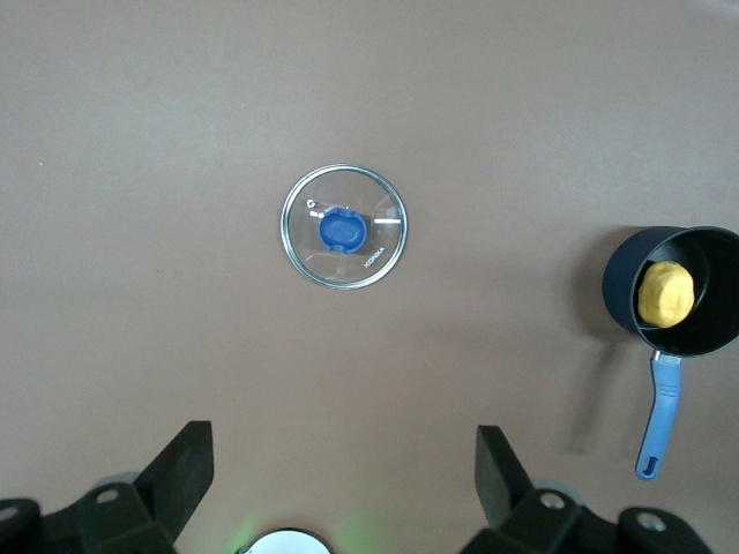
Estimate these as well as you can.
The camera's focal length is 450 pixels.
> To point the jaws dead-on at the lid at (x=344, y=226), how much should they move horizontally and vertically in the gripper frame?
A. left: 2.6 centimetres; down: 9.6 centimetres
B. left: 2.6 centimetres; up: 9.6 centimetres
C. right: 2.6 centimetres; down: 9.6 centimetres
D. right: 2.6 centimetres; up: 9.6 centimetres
B
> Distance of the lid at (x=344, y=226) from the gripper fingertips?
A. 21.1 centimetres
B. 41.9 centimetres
B
